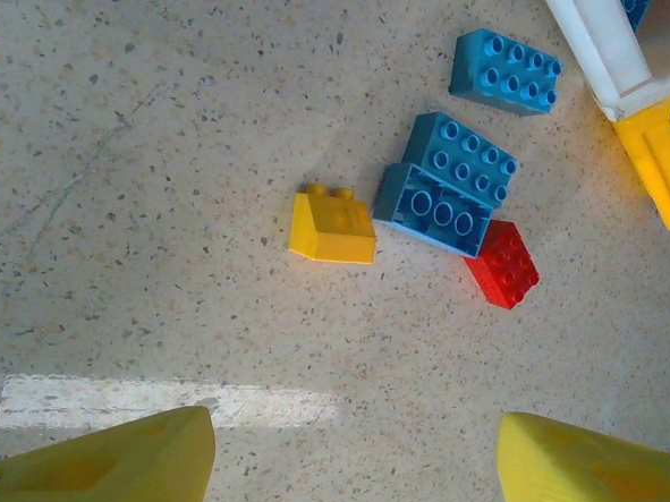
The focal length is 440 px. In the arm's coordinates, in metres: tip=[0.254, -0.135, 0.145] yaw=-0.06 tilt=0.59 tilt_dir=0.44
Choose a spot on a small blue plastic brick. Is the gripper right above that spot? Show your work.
Small blue plastic brick: pixel (498, 73)
Where the gripper would land: (210, 293)
Error right in the picture ≈ 0.151 m
Error up in the picture ≈ 0.109 m
Picture right, in the arm's axes = (cos(yaw), sin(yaw)) = (cos(-0.06), sin(-0.06)) = (0.998, -0.060)
Picture up, in the arm's axes = (-sin(yaw), cos(yaw)) = (0.060, 0.998)
Move = error right × picture right + error up × picture up = 0.151 × (0.998, -0.060) + 0.109 × (0.060, 0.998) = (0.157, 0.100) m
New position = tip + move = (0.254, -0.135) + (0.157, 0.100) = (0.411, -0.035) m
Length of the move = √(0.157² + 0.100²) = 0.186 m
Lined up (within 0.02 m)? 0.186 ≥ 0.02, so no
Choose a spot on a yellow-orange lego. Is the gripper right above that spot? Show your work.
Yellow-orange lego: pixel (331, 229)
Where the gripper would land: (210, 293)
Error right in the picture ≈ 0.049 m
Error up in the picture ≈ 0.031 m
Picture right, in the arm's axes = (cos(yaw), sin(yaw)) = (cos(-0.06), sin(-0.06)) = (0.998, -0.060)
Picture up, in the arm's axes = (-sin(yaw), cos(yaw)) = (0.060, 0.998)
Move = error right × picture right + error up × picture up = 0.049 × (0.998, -0.060) + 0.031 × (0.060, 0.998) = (0.051, 0.028) m
New position = tip + move = (0.254, -0.135) + (0.051, 0.028) = (0.305, -0.107) m
Length of the move = √(0.051² + 0.028²) = 0.058 m
Lined up (within 0.02 m)? 0.058 ≥ 0.02, so no
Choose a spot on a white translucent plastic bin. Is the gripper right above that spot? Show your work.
White translucent plastic bin: pixel (634, 73)
Where the gripper would land: (210, 293)
Error right in the picture ≈ 0.240 m
Error up in the picture ≈ 0.116 m
Picture right, in the arm's axes = (cos(yaw), sin(yaw)) = (cos(-0.06), sin(-0.06)) = (0.998, -0.060)
Picture up, in the arm's axes = (-sin(yaw), cos(yaw)) = (0.060, 0.998)
Move = error right × picture right + error up × picture up = 0.240 × (0.998, -0.060) + 0.116 × (0.060, 0.998) = (0.246, 0.101) m
New position = tip + move = (0.254, -0.135) + (0.246, 0.101) = (0.500, -0.034) m
Length of the move = √(0.246² + 0.101²) = 0.266 m
Lined up (within 0.02 m)? 0.266 ≥ 0.02, so no
